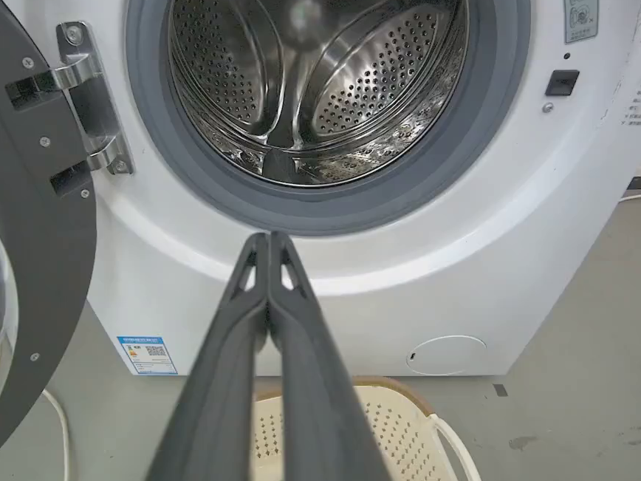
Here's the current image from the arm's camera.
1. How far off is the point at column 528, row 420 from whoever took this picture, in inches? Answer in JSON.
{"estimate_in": 23.3}
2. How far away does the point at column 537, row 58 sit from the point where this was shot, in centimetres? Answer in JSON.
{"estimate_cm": 30.9}
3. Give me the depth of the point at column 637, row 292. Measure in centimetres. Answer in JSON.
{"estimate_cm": 78.3}
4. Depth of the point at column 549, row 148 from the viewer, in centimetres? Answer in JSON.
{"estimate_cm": 36.3}
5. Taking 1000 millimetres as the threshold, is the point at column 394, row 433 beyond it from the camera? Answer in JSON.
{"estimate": false}
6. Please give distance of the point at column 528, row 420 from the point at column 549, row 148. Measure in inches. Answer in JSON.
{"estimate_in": 17.2}
